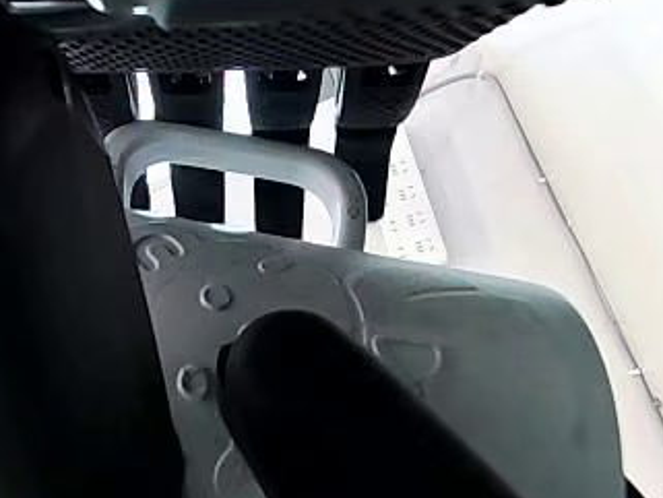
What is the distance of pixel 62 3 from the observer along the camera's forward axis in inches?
2.61

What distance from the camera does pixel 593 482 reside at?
0.09m

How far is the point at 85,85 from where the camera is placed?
0.10 metres

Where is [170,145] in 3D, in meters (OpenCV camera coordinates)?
(-0.035, -0.023, 0.132)

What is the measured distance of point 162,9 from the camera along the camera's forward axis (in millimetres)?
58

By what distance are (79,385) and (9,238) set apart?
0.60 inches

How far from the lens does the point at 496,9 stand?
66 millimetres

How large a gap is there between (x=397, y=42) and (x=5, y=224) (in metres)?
0.05

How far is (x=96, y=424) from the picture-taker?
5.3cm

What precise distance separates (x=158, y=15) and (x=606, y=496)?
7.8 cm

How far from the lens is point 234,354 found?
0.250 feet

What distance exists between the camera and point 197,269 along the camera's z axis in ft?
0.32

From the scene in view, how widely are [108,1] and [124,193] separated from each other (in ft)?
0.24

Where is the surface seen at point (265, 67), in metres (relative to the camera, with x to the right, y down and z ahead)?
(-0.010, -0.026, 0.090)

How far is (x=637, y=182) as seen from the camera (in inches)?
22.06

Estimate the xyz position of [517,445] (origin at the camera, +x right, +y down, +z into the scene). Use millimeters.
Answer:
(24, 26, 87)
